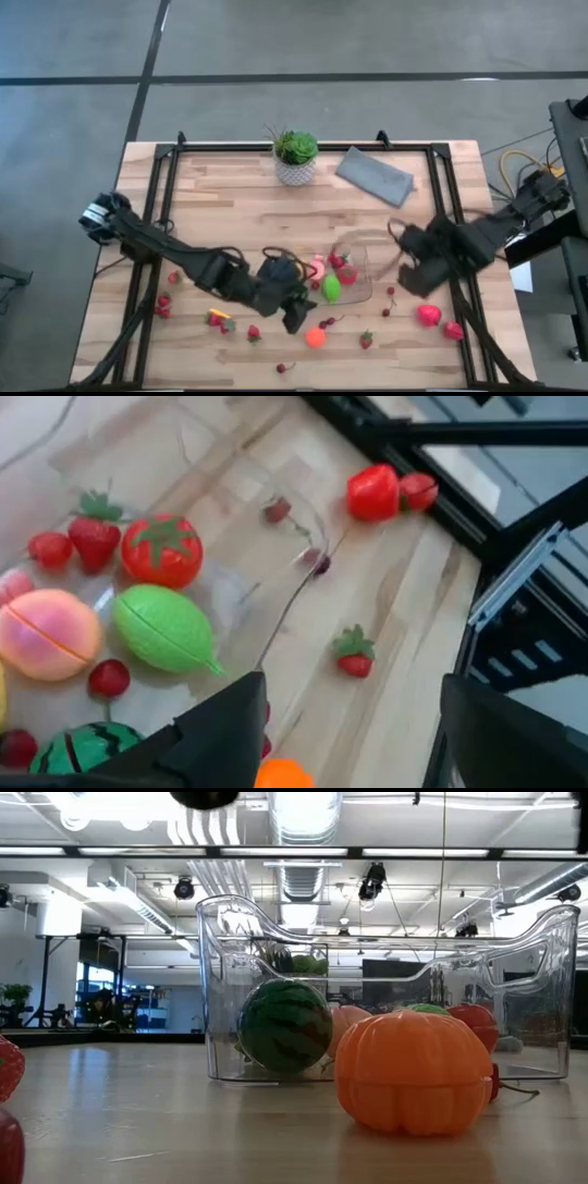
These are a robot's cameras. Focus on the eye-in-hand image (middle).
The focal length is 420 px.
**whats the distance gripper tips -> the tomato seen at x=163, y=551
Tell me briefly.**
Around 20.9cm to the tomato seen at x=163, y=551.

